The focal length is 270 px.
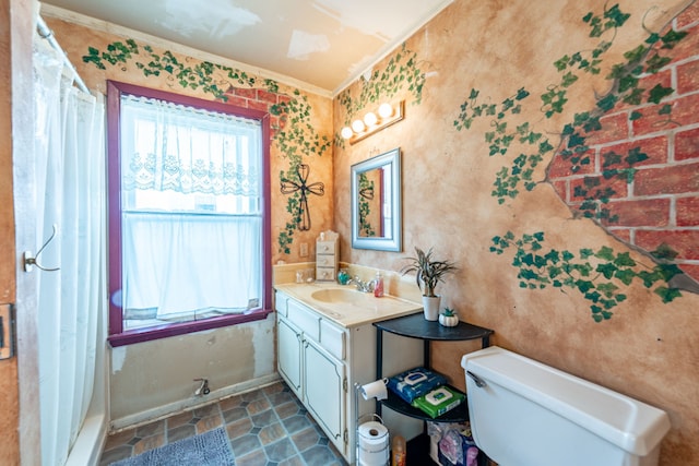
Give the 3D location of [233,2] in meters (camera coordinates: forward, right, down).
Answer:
(1.51, -0.64, -1.27)

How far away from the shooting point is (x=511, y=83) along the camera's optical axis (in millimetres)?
1229

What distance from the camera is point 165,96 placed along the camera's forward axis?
1864mm

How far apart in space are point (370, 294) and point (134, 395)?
1.68 meters

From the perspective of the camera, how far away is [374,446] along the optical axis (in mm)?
1267

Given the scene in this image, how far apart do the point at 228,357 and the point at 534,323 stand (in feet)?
6.57

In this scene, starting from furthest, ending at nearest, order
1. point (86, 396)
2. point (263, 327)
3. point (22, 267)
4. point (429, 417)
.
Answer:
1. point (263, 327)
2. point (86, 396)
3. point (429, 417)
4. point (22, 267)

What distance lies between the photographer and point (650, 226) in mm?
872

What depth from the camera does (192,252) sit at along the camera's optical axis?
196cm

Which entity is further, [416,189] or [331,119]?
[331,119]

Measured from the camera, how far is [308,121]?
2.40 meters

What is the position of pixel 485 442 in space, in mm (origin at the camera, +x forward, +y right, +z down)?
(1081, 537, 828)

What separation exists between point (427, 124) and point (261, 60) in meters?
1.37

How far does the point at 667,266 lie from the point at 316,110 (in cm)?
237

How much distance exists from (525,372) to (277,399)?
5.61ft

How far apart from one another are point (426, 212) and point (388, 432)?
46.0 inches

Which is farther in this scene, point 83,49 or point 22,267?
point 83,49

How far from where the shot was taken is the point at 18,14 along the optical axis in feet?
2.27

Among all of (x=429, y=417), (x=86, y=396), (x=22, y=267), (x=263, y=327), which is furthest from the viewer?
(x=263, y=327)

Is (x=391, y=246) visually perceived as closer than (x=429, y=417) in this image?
No

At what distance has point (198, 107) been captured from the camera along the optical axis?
197 centimetres

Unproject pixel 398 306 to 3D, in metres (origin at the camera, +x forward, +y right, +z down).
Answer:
(1.65, 0.29, 0.44)

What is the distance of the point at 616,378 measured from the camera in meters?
0.94
